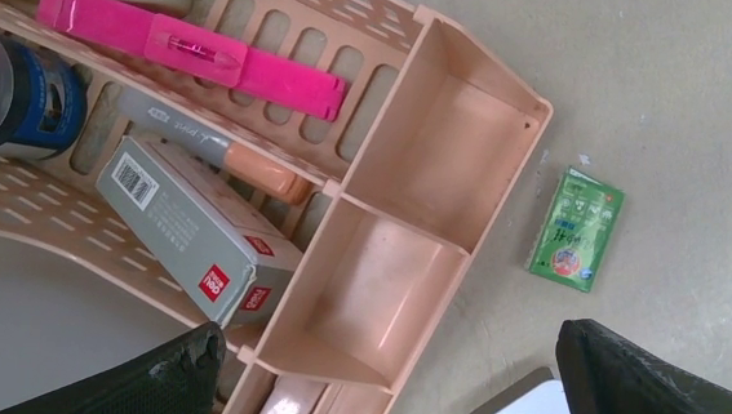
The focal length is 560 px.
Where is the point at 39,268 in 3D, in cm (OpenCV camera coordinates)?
(-14.8, 2.9, 26.9)

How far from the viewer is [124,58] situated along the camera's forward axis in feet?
1.088

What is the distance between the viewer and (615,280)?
11.43 inches

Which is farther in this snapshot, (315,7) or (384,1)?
(315,7)

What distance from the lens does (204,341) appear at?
0.450 feet

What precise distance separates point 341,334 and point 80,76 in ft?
0.717

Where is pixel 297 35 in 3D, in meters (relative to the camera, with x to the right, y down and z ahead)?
(-0.037, -0.097, 0.326)

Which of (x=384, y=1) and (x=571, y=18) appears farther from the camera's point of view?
(x=571, y=18)

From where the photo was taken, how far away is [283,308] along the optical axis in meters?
0.240

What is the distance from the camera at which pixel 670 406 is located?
0.281ft

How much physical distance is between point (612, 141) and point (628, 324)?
101mm

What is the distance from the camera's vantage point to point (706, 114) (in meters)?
0.282

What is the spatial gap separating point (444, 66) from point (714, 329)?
20.4cm

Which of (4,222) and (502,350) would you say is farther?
(502,350)

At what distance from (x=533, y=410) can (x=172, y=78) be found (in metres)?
0.272

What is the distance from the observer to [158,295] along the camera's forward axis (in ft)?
0.828

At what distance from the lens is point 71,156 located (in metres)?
0.353

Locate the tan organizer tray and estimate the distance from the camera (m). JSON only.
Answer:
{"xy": [443, 118], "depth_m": 0.309}
